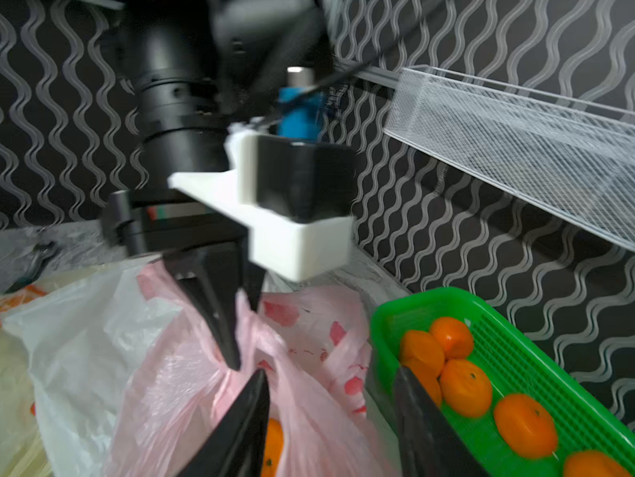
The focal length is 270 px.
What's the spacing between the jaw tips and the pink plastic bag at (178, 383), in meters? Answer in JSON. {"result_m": 0.149}
